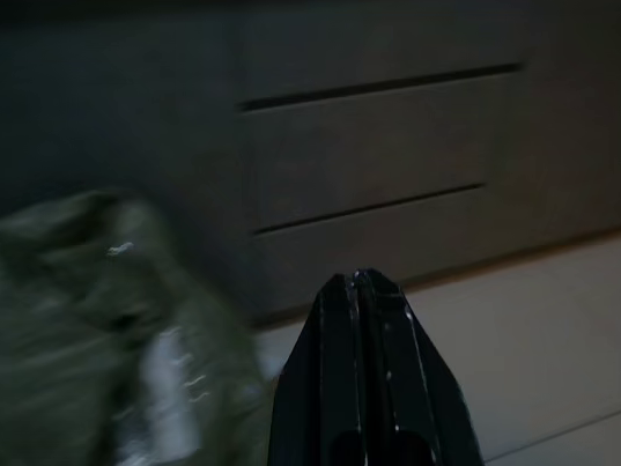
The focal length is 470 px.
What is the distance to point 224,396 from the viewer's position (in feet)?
1.704

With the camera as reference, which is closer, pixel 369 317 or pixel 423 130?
pixel 369 317

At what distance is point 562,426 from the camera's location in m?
0.923

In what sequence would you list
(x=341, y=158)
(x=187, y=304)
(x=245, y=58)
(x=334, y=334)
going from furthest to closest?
(x=341, y=158) > (x=245, y=58) > (x=187, y=304) > (x=334, y=334)

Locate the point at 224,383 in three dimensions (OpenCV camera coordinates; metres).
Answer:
(-0.095, 0.167, 0.524)

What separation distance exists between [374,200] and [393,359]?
2.765ft

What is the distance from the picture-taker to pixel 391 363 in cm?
7.5

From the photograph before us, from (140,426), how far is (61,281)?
24.7cm

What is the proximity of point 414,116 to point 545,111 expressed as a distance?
0.945ft

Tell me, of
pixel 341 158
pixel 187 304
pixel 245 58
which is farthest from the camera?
pixel 341 158

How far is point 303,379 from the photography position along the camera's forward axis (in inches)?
2.98

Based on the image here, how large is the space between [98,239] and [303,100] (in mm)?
357

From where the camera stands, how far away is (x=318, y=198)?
861mm

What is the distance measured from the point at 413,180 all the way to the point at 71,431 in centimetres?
69.8

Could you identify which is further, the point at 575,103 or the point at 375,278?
the point at 575,103

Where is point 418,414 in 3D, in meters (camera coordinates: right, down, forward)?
(0.016, 0.026, 0.068)

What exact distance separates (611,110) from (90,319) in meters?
1.026

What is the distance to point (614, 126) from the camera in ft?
3.248

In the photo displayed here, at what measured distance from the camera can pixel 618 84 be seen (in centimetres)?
91.2

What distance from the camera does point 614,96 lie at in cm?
92.7

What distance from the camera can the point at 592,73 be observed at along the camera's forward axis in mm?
873

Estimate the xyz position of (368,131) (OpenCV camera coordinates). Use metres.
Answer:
(0.099, -0.173, 0.798)
